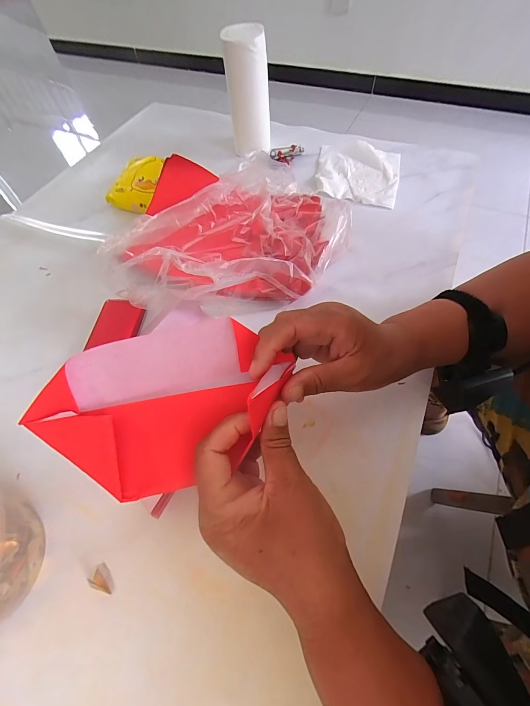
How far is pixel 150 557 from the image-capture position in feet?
0.852

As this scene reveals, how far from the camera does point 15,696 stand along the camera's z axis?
21.9 cm

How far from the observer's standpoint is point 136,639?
0.233 m

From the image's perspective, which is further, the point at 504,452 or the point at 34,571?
the point at 504,452

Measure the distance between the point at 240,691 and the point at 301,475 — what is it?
0.175 metres

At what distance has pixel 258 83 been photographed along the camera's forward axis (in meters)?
0.436

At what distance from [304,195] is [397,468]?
36.6cm

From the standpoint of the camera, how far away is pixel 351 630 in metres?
0.156

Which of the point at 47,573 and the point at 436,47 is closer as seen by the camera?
the point at 47,573

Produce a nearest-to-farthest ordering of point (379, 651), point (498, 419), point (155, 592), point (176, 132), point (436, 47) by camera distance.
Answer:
1. point (379, 651)
2. point (155, 592)
3. point (498, 419)
4. point (176, 132)
5. point (436, 47)

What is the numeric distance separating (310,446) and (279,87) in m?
1.322

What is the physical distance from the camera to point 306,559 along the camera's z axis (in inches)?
6.36

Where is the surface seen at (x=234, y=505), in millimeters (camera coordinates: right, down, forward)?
(-17, 87, 172)

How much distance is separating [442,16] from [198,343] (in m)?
0.881

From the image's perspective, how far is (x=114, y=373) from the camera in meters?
0.199

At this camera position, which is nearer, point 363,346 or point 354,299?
point 363,346

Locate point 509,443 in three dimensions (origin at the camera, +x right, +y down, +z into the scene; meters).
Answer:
(0.303, 0.112, 0.374)

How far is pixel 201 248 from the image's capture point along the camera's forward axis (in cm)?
36.1

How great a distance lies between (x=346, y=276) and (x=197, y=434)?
28.2 cm

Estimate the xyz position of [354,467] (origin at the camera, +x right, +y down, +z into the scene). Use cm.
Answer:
(8.6, 11.0, 28.9)

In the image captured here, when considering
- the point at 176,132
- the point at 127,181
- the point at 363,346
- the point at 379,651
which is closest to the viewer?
the point at 379,651

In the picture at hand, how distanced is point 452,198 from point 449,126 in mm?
840

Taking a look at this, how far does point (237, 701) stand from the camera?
0.698ft
